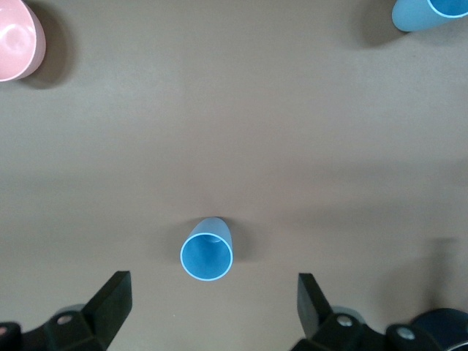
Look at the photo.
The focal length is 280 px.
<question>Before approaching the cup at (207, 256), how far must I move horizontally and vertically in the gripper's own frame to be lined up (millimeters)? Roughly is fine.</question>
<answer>left 35 millimetres, down 113 millimetres</answer>
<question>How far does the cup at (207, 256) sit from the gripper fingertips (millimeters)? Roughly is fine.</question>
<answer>332 millimetres</answer>
